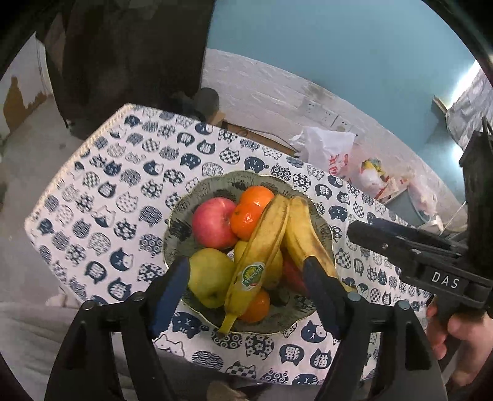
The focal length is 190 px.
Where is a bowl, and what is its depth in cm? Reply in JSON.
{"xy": [182, 212], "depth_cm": 25.9}
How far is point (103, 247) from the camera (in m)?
0.231
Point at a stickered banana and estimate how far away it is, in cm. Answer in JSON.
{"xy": [258, 256], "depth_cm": 19.2}
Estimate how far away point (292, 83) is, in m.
0.673
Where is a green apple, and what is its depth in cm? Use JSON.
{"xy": [209, 277], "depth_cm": 19.6}
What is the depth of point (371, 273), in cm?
31.5
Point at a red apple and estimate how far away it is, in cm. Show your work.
Pixel: (213, 223)
Edges: (191, 225), (230, 223)
Size in pixels = sqrt((230 - 191)^2 + (225 - 223)^2) = 39 px
True size ≈ 5.1 cm
Depth = focal length * true size / size in pixels = 190 * 5.1 / 39 = 24.8 cm
